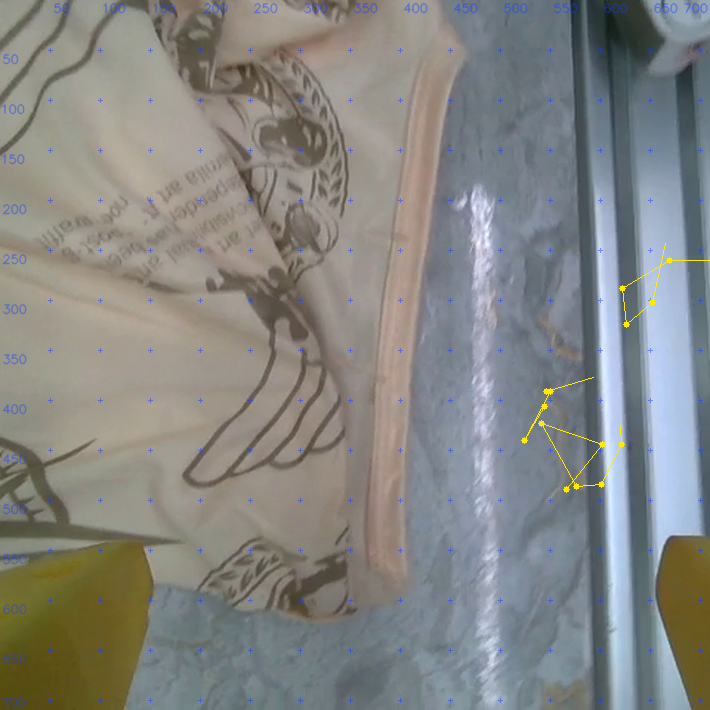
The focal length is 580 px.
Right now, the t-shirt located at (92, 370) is 115 mm from the gripper tips.
